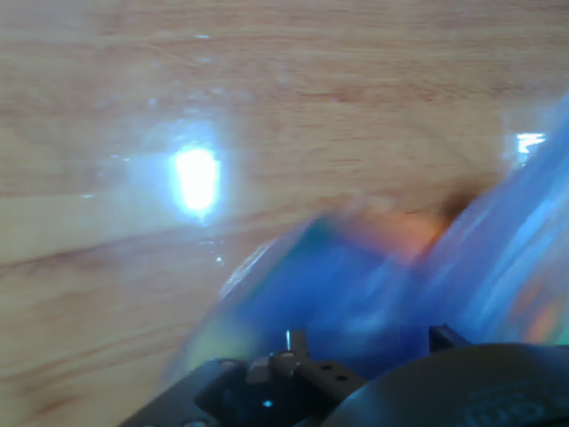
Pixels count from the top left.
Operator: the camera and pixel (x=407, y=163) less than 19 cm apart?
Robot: no
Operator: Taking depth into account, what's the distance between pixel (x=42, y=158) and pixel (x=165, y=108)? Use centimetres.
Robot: about 8.7 cm
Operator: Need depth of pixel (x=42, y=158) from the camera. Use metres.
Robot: about 0.352 m
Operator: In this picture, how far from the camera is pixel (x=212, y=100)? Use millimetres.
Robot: about 367 mm
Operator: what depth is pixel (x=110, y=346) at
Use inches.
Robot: about 13.7 in
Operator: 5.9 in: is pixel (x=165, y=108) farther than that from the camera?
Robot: yes
